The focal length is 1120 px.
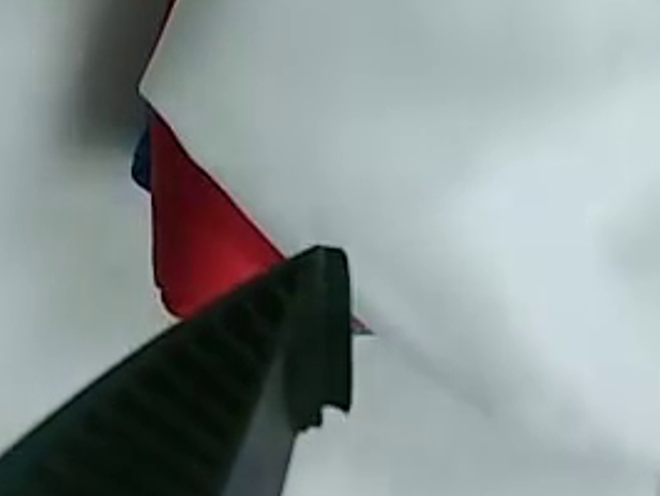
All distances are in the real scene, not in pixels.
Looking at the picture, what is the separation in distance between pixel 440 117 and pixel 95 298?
0.106 m

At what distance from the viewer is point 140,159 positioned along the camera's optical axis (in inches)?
8.99

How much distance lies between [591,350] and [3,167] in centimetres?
13.0

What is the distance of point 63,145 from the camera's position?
0.785 feet

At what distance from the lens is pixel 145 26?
23.5 centimetres

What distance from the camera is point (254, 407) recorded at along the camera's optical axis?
107mm

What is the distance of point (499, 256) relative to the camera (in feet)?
0.566

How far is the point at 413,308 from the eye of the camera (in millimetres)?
179

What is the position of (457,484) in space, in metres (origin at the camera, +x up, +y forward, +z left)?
(-0.053, 0.260, -0.029)

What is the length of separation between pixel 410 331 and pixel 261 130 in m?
0.040

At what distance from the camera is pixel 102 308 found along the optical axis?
0.809ft

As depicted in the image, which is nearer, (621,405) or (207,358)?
(207,358)

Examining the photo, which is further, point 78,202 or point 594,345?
point 78,202

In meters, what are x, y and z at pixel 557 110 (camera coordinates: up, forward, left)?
(0.021, 0.168, -0.035)

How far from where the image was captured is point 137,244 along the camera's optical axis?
0.244m

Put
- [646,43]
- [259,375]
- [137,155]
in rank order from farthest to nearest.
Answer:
[137,155] → [646,43] → [259,375]

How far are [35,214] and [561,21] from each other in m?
0.126

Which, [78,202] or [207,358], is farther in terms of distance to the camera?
[78,202]

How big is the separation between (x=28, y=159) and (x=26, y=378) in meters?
0.047

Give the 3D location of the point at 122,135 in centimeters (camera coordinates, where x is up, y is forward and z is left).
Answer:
(2.4, 24.0, 4.4)

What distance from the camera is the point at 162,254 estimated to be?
19.5 centimetres

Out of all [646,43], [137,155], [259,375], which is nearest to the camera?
[259,375]

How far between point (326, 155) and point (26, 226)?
0.095 metres
